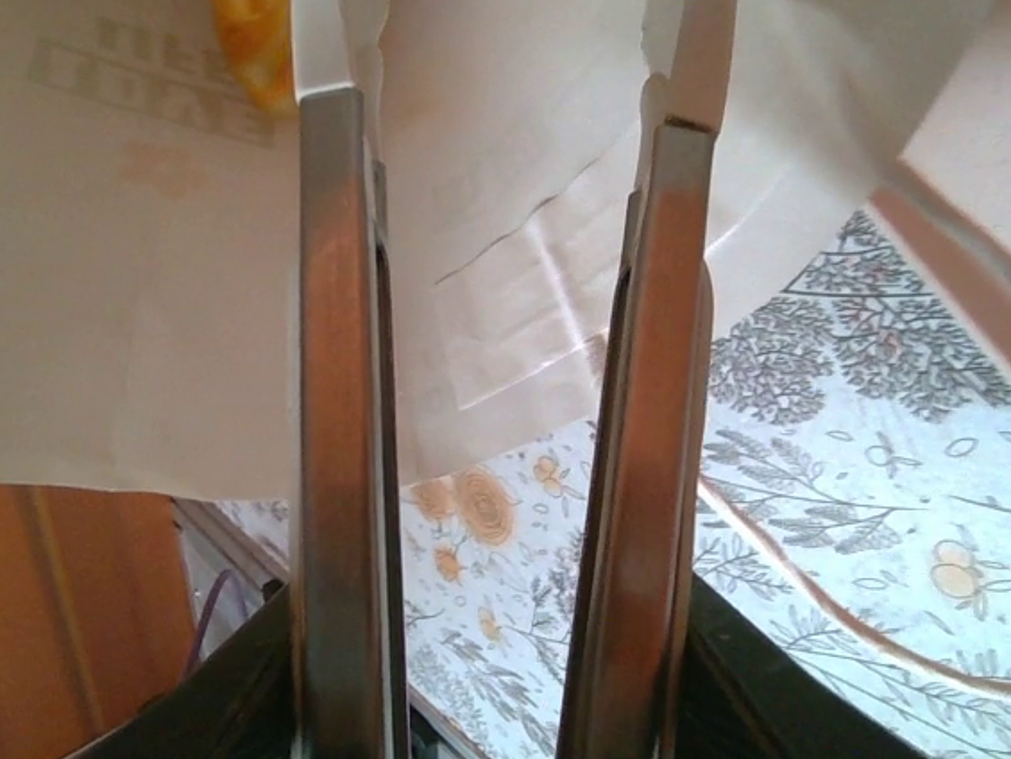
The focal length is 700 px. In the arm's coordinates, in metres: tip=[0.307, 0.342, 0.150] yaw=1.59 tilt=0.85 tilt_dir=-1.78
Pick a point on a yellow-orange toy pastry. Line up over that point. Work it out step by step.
Yellow-orange toy pastry: at (242, 9)
Spot straight below the gripper: (875, 368)
Error right in the image ≈ -0.160 m
Error up in the image ≈ 0.099 m
Image right, in the arm's axes = (cos(yaw), sin(yaw)) = (cos(1.59), sin(1.59)) = (-0.019, 1.000)
Image up, in the arm's axes = (-sin(yaw), cos(yaw)) = (-1.000, -0.019)
Move = error right × image right + error up × image up = -0.160 × (-0.019, 1.000) + 0.099 × (-1.000, -0.019) = (-0.096, -0.162) m
New position = tip + move = (0.307, 0.342) + (-0.096, -0.162) = (0.211, 0.180) m
Distance to move = √((-0.096)² + (-0.162)²) = 0.188 m
Lined up to begin with (within 0.02 m)? 0.188 ≥ 0.02, so no
